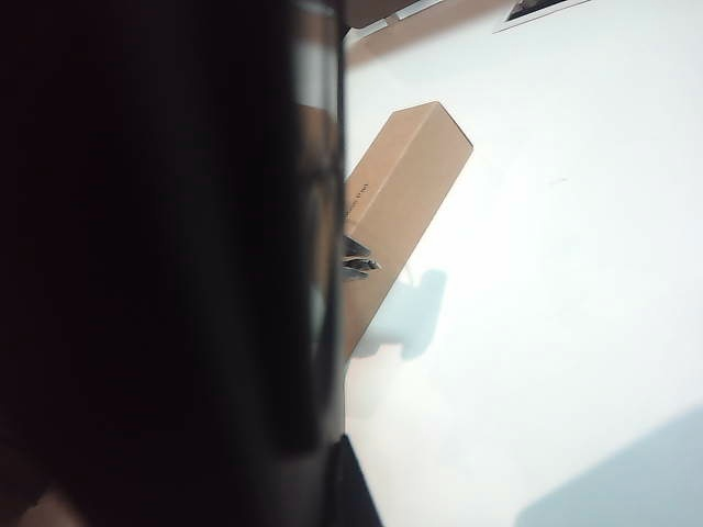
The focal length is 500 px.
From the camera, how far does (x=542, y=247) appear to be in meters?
0.372

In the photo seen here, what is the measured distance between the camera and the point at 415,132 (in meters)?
0.468

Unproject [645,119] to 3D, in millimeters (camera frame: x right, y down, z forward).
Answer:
(220, -109, 384)

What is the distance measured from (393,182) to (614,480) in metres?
0.290

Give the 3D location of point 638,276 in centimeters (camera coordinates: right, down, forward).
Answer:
(17.2, 0.9, 30.7)

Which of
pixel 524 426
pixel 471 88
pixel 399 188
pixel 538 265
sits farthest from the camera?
pixel 471 88

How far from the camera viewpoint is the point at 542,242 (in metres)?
0.375

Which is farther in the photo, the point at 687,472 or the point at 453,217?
the point at 453,217

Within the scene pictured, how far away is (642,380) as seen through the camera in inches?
10.60

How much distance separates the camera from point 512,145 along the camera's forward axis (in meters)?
0.473

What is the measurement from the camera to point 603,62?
0.460 metres

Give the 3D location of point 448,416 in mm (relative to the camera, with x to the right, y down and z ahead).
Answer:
(61, 103, 334)

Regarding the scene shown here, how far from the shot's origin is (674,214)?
0.317 meters

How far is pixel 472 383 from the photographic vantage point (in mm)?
337

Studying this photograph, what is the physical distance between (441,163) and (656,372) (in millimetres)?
281

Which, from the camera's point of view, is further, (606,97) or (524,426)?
(606,97)

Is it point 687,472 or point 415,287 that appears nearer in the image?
point 687,472

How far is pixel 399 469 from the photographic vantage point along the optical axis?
1.095 ft

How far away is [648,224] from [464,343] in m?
0.144

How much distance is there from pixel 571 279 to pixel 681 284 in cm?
6.5

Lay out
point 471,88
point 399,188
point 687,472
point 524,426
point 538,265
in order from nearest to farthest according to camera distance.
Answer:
point 687,472, point 524,426, point 538,265, point 399,188, point 471,88

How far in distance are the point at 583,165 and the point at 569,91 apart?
0.110m

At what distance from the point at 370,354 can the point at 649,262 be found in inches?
8.56
